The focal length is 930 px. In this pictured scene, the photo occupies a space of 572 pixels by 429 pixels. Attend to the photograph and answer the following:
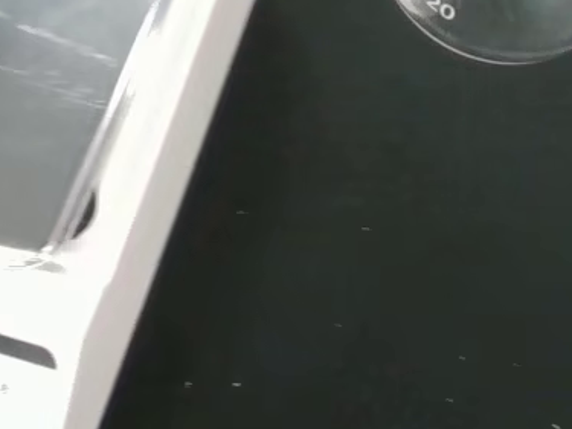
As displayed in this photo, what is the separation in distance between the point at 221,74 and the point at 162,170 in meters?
0.061

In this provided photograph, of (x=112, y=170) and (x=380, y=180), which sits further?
(x=380, y=180)

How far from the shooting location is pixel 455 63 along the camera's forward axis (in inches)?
14.45

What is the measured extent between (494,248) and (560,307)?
3.2cm

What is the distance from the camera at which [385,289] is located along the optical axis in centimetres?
34.0

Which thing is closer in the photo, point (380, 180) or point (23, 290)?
point (23, 290)

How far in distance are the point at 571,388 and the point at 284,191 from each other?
5.01 inches

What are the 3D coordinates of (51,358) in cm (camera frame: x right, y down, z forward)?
(-6.9, 4.3, 28.0)

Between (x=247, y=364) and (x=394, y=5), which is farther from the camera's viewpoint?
(x=394, y=5)

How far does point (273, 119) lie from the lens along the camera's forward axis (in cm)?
36.0

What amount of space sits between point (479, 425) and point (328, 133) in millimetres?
123

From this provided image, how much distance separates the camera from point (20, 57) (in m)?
0.293

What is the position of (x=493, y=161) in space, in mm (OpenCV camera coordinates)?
(80, -21, 355)

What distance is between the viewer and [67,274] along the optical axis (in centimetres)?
28.1

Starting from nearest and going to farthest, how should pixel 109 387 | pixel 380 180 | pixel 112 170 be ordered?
pixel 112 170, pixel 109 387, pixel 380 180

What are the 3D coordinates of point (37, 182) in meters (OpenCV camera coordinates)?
(-0.073, -0.009, 0.279)

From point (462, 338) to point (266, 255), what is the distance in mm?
78

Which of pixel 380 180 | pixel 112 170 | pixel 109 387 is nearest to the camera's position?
pixel 112 170

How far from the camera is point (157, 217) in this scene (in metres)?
0.321

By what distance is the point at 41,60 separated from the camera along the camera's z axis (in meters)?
0.292

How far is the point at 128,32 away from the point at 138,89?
0.020 meters

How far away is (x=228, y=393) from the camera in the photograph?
331 mm

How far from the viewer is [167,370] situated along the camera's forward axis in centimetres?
33.3
